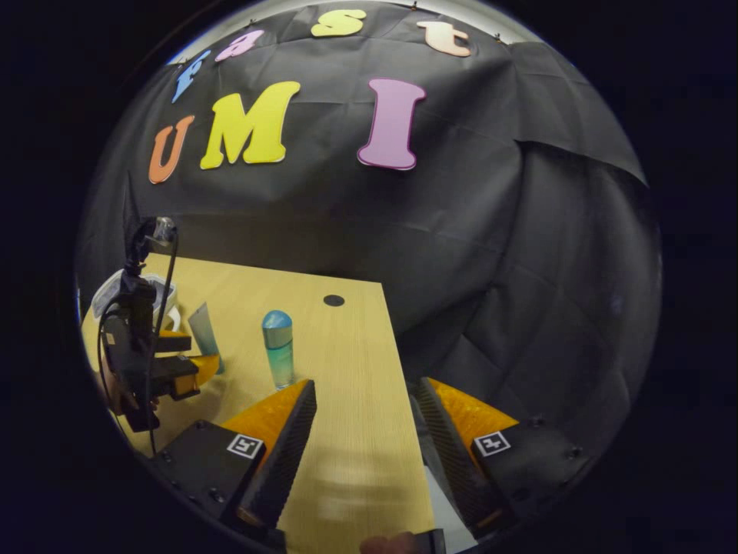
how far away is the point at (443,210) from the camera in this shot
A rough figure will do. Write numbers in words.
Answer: Thirty inches
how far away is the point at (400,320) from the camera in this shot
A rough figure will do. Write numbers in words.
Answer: Thirty-six inches
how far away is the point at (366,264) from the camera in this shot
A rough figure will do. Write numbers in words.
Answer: Thirty-two inches
